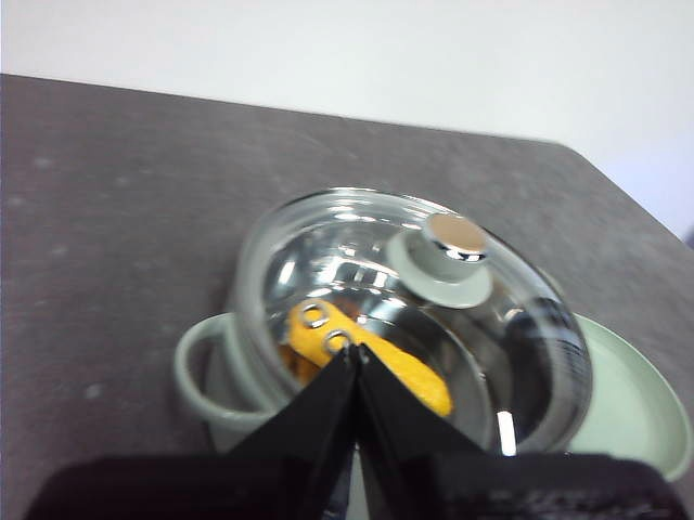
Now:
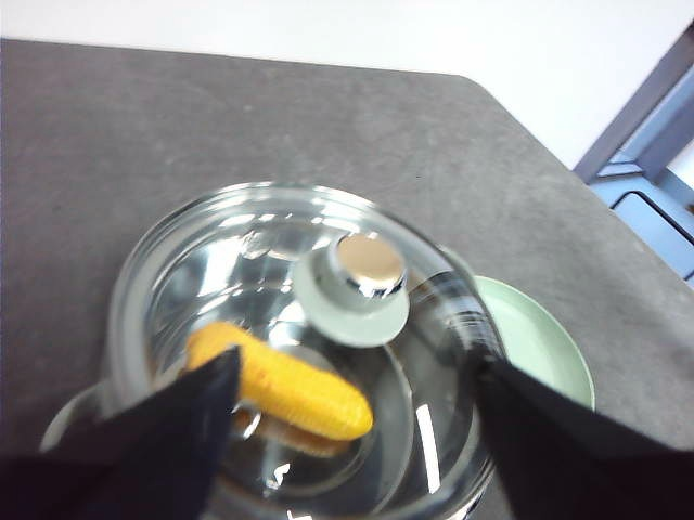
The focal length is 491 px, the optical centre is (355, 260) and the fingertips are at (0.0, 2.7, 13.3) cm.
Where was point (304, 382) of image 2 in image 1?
[388, 357]
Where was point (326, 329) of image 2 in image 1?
[415, 290]
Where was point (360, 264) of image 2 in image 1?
[448, 237]
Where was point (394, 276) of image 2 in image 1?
[477, 250]
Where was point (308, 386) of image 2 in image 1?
[391, 360]
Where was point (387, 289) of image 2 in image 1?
[471, 255]
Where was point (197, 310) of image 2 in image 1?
[301, 295]
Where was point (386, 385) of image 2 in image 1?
[464, 378]
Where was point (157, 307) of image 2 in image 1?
[272, 280]
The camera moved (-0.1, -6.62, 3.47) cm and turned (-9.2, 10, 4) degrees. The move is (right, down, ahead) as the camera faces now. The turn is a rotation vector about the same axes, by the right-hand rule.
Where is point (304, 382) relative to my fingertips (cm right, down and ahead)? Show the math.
Same point in image 1: (388, 357)
Lens distortion: small
With the camera's turn undone = (388, 357) rotated by (9.2, -10, -4) degrees = (306, 277)
Shift in y = 277 − 382 = -105 px
Pixels from centre = 277 − 260 = 17 px
Depth = (focal length × move down − pixels from centre × move ahead) ÷ shift = (491 × (-6.62) − 17 × 3.47) ÷ (-105) = (-3250.42 − 58.99) ÷ (-105) = -3309.41 ÷ (-105) = 31.5 cm
Right of the camera = (x − centre x) × depth ÷ focal length = (304 − 355) × 31.5 ÷ 491 = -3.3 cm
Down from the camera = (y − centre y) × depth ÷ focal length = (382 − 260) × 31.5 ÷ 491 = 7.8 cm
From the fingertips = (right, down, depth) − fingertips = (-3.3, 7.8, 31.5) − (0.0, 2.7, 13.3) = (-3.3, 5.1, 18.2) cm
Would closing now pinch that exact spot? no
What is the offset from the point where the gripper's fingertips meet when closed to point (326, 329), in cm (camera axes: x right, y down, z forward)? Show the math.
Same point in image 1: (415, 290)
Lens distortion: small
With the camera's turn undone = (415, 290) rotated by (9.2, -10, -4) degrees = (328, 210)
Shift in y = 210 − 329 = -119 px
Pixels from centre = 210 − 260 = -50 px
Depth = (focal length × move down − pixels from centre × move ahead) ÷ shift = (491 × (-6.62) − (-50) × 3.47) ÷ (-119) = (-3250.42 − (-173.5)) ÷ (-119) = -3076.92 ÷ (-119) = 25.9 cm
Right of the camera = (x − centre x) × depth ÷ focal length = (326 − 355) × 25.9 ÷ 491 = -1.5 cm
Down from the camera = (y − centre y) × depth ÷ focal length = (329 − 260) × 25.9 ÷ 491 = 3.6 cm
From the fingertips = (right, down, depth) − fingertips = (-1.5, 3.6, 25.9) − (0.0, 2.7, 13.3) = (-1.5, 0.9, 12.6) cm
Would closing now pinch that exact spot? no
